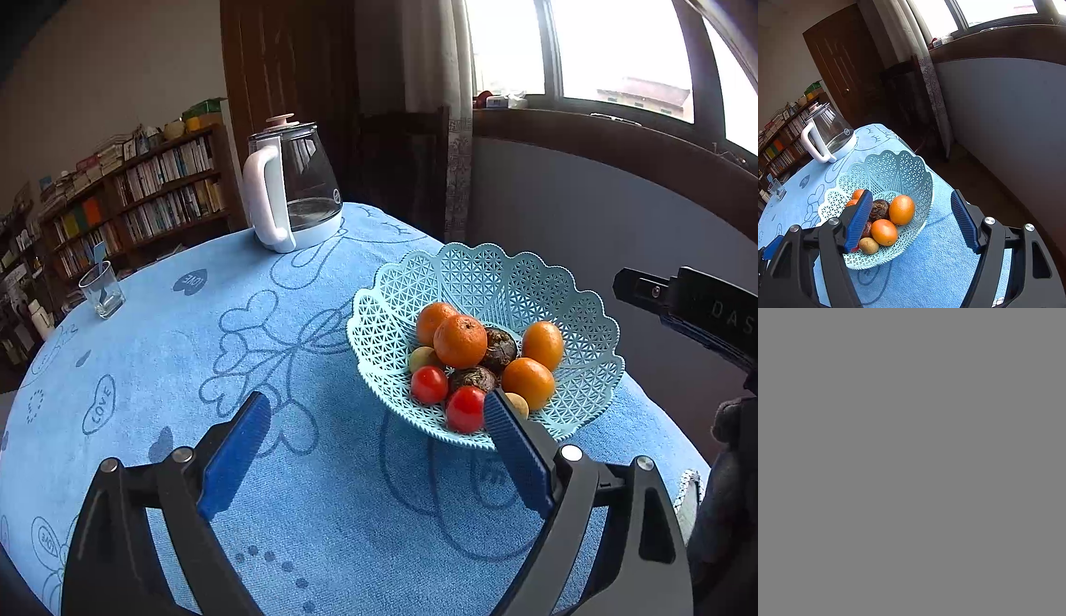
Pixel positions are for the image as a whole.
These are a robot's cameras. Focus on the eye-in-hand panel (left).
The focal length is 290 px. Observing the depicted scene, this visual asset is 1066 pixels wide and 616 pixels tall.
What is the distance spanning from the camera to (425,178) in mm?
1077

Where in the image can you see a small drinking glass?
(101, 290)

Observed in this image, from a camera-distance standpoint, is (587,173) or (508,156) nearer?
(587,173)

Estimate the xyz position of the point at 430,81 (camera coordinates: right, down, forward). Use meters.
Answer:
(0.197, -0.872, 0.868)

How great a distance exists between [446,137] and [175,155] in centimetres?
147.1

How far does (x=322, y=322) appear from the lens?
0.287 metres

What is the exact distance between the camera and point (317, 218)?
1.378 ft

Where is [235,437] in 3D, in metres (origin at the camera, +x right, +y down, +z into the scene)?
(-0.047, 0.042, 0.081)

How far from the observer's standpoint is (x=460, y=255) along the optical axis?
0.285 metres

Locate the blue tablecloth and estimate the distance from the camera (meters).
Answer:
(189, 360), 0.253 meters

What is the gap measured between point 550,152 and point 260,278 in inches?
30.92

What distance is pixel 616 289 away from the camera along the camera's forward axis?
0.414 feet

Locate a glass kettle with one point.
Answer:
[296, 188]

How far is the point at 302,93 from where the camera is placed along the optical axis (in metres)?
1.380

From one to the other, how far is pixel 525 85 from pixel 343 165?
1.261 meters

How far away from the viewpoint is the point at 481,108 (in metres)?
0.838

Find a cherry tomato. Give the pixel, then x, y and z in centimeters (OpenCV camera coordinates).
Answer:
[465, 409], at (5.2, 6.0, 16.3)

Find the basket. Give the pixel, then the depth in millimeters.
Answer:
(480,274), 284 millimeters

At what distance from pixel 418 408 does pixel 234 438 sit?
0.439ft

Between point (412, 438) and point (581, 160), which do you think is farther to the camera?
point (581, 160)

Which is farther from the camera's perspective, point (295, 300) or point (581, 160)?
point (581, 160)

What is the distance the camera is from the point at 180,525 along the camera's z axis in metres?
0.040
